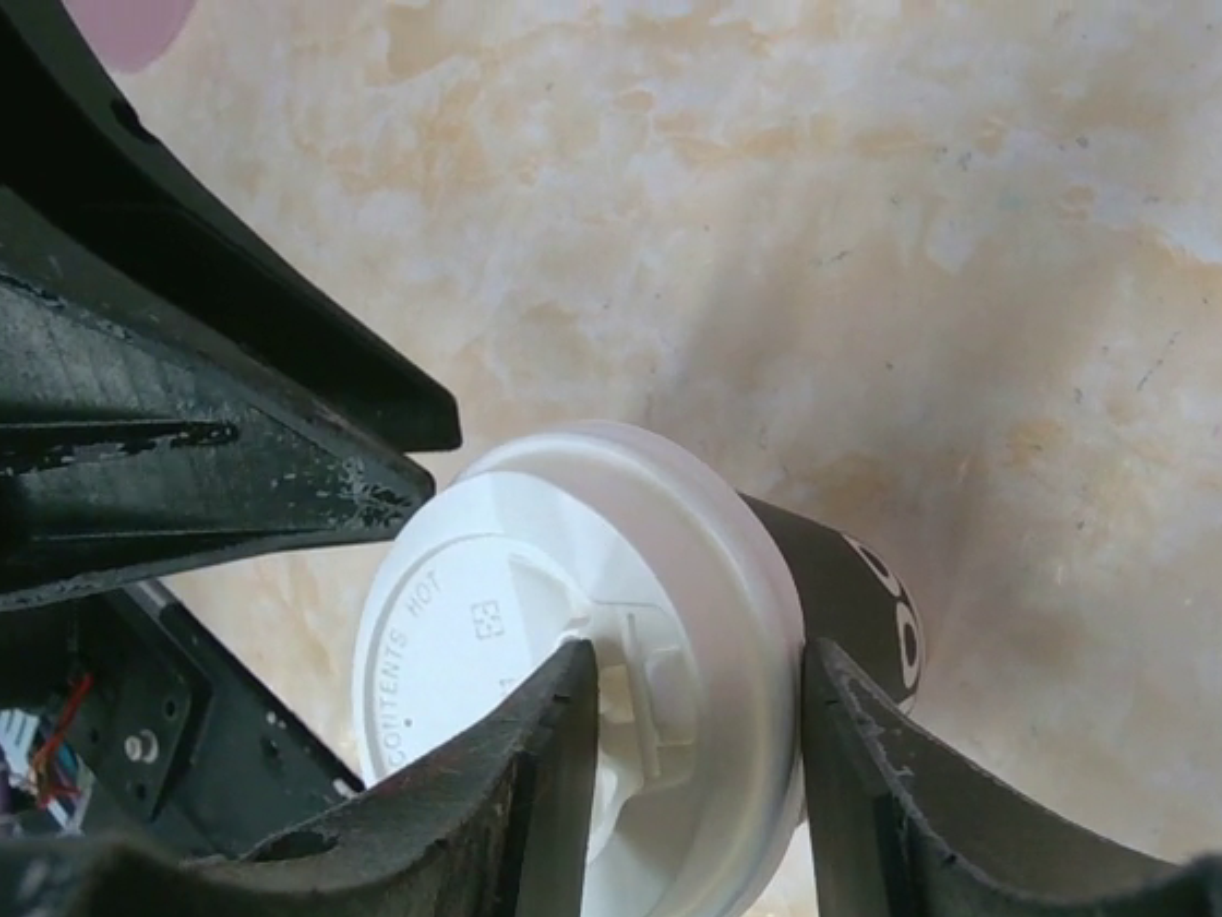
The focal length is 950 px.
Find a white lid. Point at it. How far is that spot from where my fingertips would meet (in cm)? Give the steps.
Where the fingertips would meet: at (702, 661), depth ≈ 14.9 cm
White lid: at (588, 540), depth ≈ 14.5 cm
Ahead = object depth − fingertip depth = 14.5 − 14.9 = -0.4 cm
Right of the fingertips ≈ -1.7 cm
Down from the fingertips ≈ -1.9 cm
Distance = √(ahead² + right² + down²) = √((-0.4)² + (-1.7)² + (-1.9)²) = 2.6 cm
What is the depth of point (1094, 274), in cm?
22.3
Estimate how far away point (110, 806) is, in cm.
40.2
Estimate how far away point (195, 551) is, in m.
0.161
